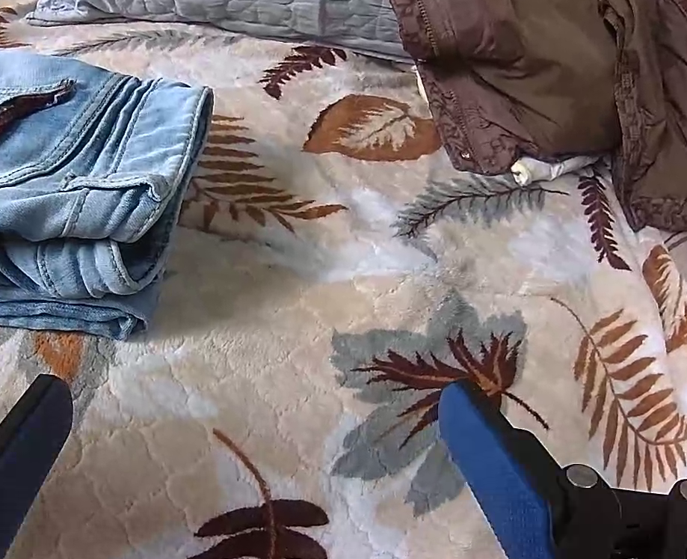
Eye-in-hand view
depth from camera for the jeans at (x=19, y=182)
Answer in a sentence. The camera sees the jeans at (x=19, y=182) at a depth of 17.9 cm.
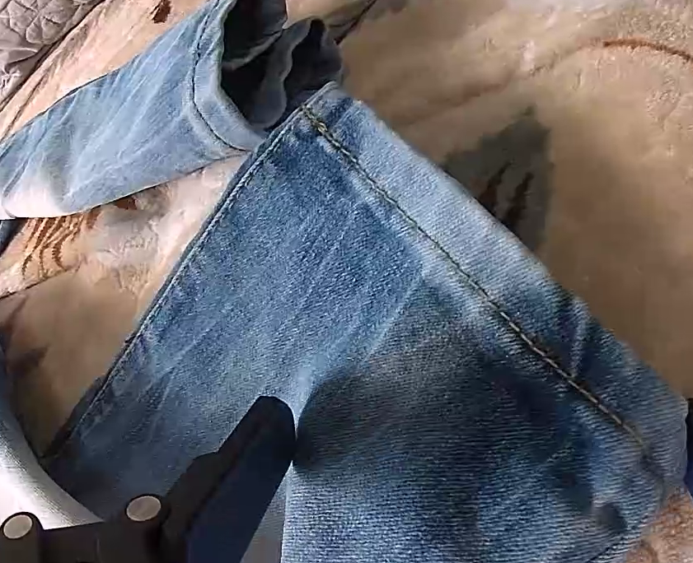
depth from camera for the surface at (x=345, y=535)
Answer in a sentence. The camera sees the surface at (x=345, y=535) at a depth of 10.2 cm.
